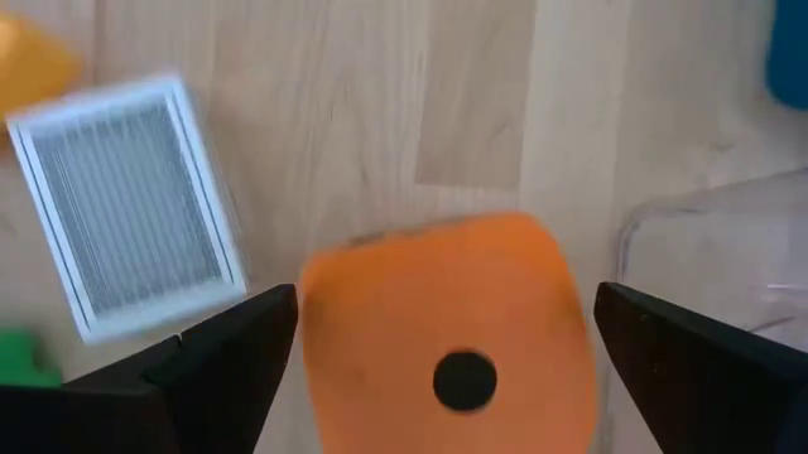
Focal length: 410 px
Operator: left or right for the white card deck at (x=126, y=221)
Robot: To line up with the white card deck at (x=126, y=221), the gripper must shift left.
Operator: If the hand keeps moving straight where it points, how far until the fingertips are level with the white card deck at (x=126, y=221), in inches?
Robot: Depth-wise, along the approach, the white card deck at (x=126, y=221) lies in front of the fingers by 2.0 in.
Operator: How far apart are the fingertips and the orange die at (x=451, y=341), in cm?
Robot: The orange die at (x=451, y=341) sits 1.2 cm from the gripper's fingertips.
